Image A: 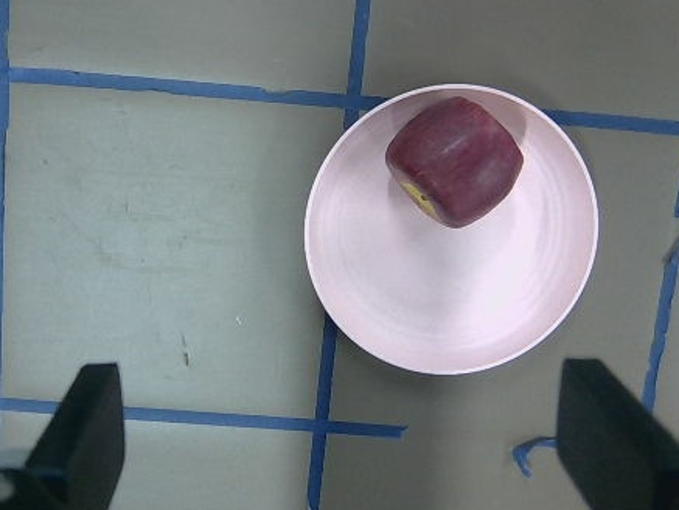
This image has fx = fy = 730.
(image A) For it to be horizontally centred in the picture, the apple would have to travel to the left.
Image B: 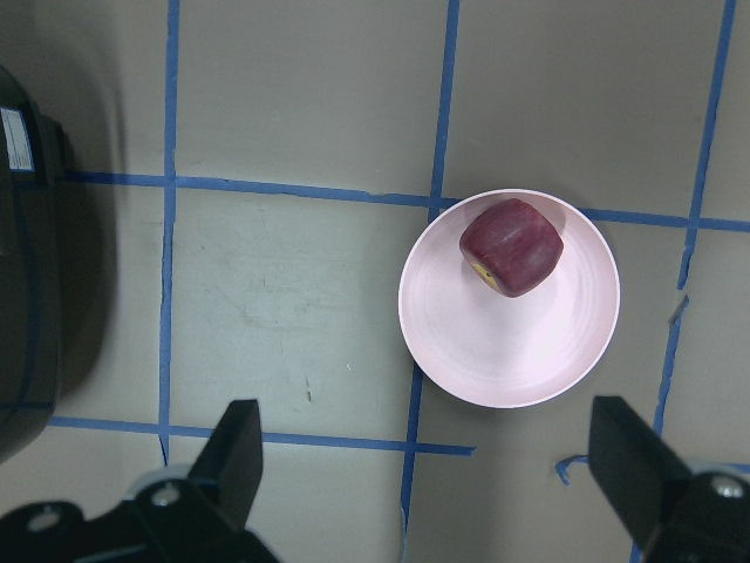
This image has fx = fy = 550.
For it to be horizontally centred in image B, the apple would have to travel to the left.
